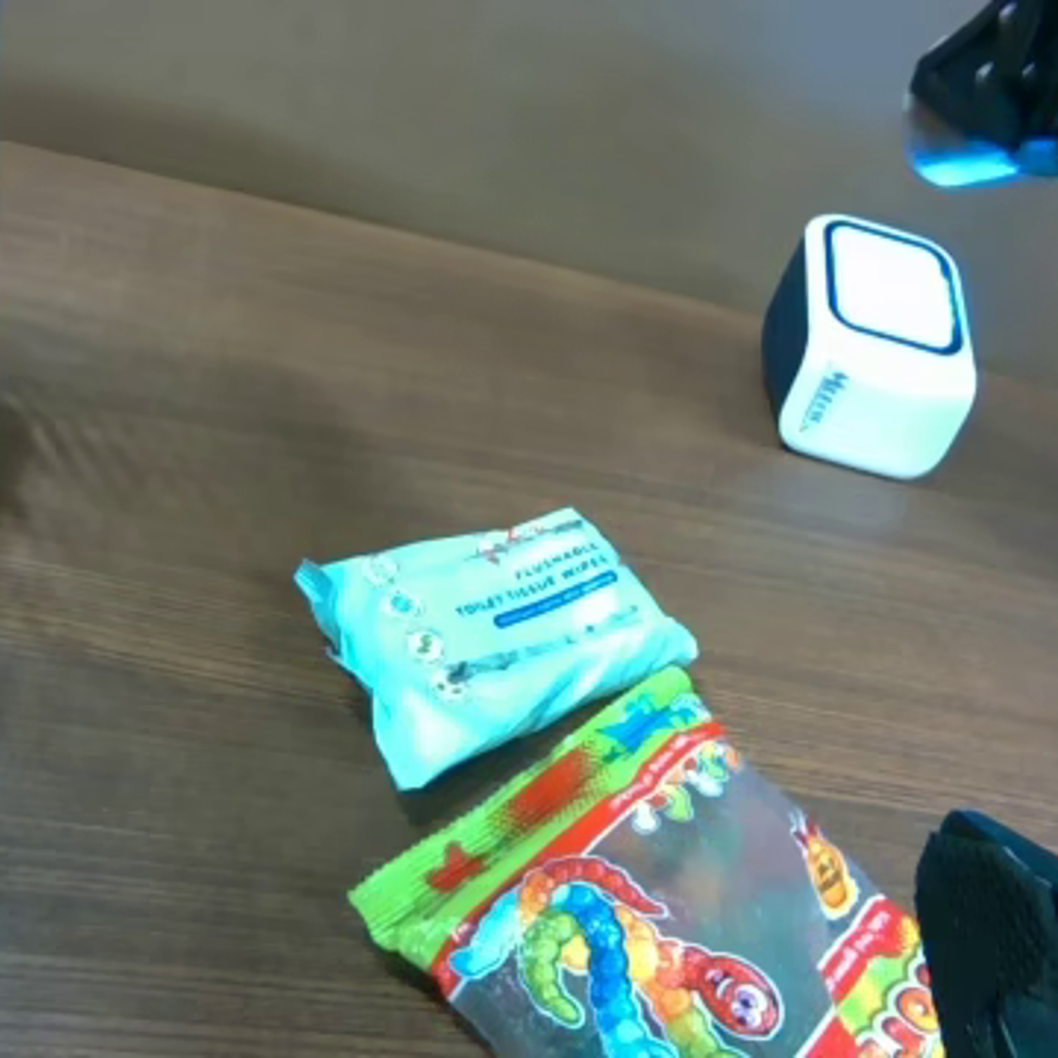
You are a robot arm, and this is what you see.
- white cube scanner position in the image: (874, 351)
